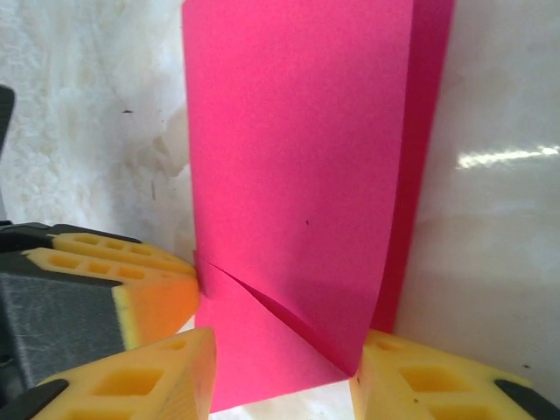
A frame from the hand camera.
(1) What about the paper seen at (296, 82), within 7 in of the jaw tips?
Solution: Yep.
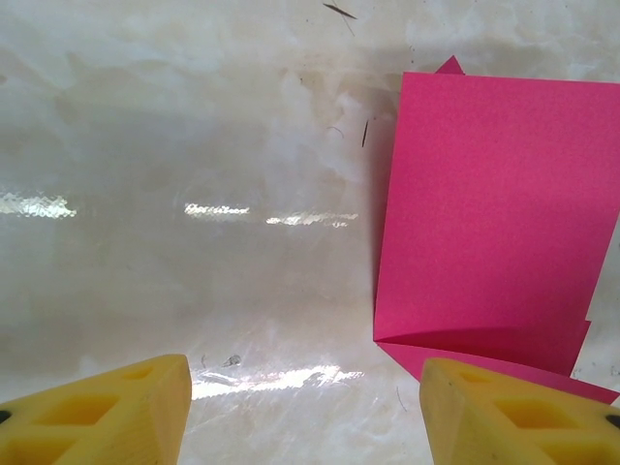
(2) What about the paper seen at (468, 293), within 8.6 in of the jaw tips?
Solution: Yep.
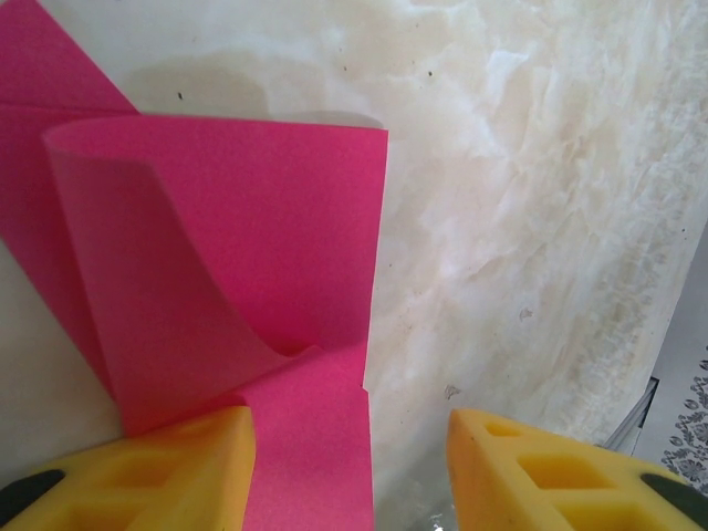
(3) What about the paper seen at (200, 249), within 4 in of the jaw tips?
Solution: Yep.
